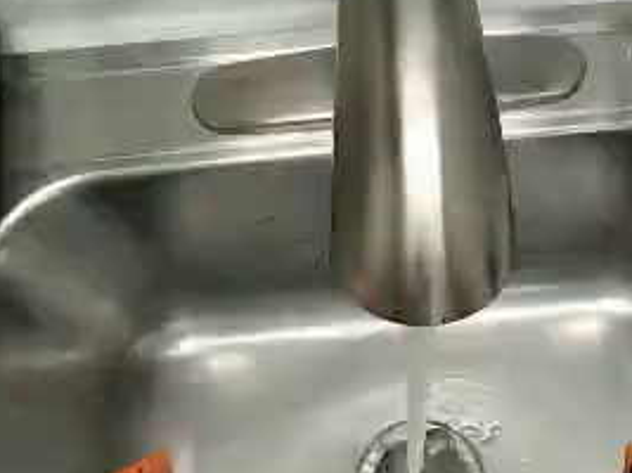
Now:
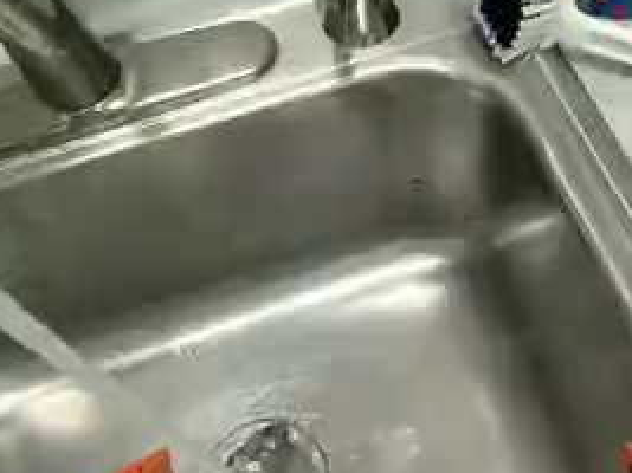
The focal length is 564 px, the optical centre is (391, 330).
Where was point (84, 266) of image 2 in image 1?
[316, 239]
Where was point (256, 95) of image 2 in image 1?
[557, 119]
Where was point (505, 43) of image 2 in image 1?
out of view
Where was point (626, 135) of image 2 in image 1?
out of view
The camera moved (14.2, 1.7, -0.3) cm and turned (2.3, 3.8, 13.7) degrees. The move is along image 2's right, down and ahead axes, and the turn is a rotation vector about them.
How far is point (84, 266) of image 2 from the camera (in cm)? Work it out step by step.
Match in image 1: (316, 239)
Lens distortion: small
Without the rotation = (316, 239) rotated by (-2.3, -3.8, -13.7) degrees = (261, 286)
Disparity in x = 261 - 84 = 177 px
Pixels from centre = 261 - 391 = -130 px
Depth = (focal length * move right - pixels from centre * move ahead) / disparity = (564 * 14.2 - (-130) * (-0.3)) / 177 = (8008.8 - 39) / 177 = 7969.8 / 177 = 45.0 cm
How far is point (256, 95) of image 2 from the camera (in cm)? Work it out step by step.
Match in image 1: (557, 119)
Lens distortion: small
Without the rotation = (557, 119) rotated by (-2.3, -3.8, -13.7) degrees = (465, 119)
Disparity in x = 465 - 256 = 209 px
Pixels from centre = 465 - 391 = 74 px
Depth = (focal length * move right - pixels from centre * move ahead) / disparity = (564 * 14.2 - 74 * (-0.3)) / 209 = (8008.8 - (-22.2)) / 209 = 8031 / 209 = 38.4 cm
